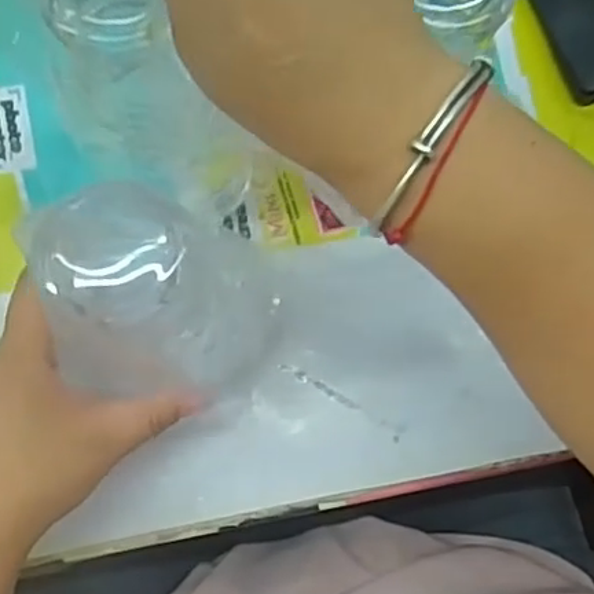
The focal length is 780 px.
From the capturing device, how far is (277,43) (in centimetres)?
22.4

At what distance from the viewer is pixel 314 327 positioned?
1.426 feet

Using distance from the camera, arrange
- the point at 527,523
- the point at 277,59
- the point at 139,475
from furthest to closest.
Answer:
1. the point at 527,523
2. the point at 139,475
3. the point at 277,59

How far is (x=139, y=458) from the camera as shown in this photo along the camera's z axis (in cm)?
42.6

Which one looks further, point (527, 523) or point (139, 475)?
point (527, 523)

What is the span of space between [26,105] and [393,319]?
24.1 centimetres

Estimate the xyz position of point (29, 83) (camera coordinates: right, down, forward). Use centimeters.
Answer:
(-15.1, -12.0, 46.7)

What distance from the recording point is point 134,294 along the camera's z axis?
0.420 meters

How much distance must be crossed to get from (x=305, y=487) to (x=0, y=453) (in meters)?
0.162

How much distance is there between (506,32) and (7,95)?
29.4 cm

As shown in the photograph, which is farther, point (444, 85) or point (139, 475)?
point (139, 475)

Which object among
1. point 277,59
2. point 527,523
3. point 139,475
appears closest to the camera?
point 277,59

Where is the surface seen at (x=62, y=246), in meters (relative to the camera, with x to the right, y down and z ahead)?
(-0.119, -0.024, 0.410)

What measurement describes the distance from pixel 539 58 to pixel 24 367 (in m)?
0.338

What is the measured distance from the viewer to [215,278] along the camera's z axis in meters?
0.433

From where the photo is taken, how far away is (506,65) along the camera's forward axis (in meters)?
0.479

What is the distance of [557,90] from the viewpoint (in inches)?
18.42

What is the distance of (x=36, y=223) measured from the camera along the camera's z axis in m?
0.409

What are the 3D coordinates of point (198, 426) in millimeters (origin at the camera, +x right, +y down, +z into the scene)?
(-54, 73, 428)

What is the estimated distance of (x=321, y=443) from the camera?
43.0 cm

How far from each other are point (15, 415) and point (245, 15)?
208mm

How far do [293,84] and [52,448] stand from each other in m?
0.200

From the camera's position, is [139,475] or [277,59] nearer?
[277,59]
